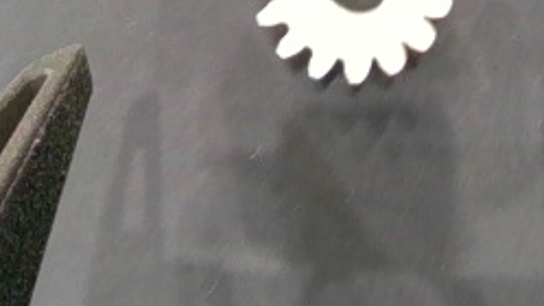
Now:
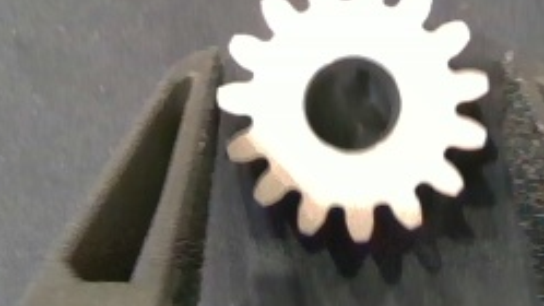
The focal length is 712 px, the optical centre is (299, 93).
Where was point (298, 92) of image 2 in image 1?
out of view
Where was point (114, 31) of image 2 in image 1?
out of view
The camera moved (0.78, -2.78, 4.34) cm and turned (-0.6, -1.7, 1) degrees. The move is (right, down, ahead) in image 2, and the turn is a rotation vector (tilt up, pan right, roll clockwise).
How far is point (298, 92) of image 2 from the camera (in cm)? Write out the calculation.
In image 1: out of view, so can't triangulate
Depth by eye: about 10.6 cm
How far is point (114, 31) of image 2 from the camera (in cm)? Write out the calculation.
In image 1: out of view, so can't triangulate
Depth by eye: about 13.9 cm
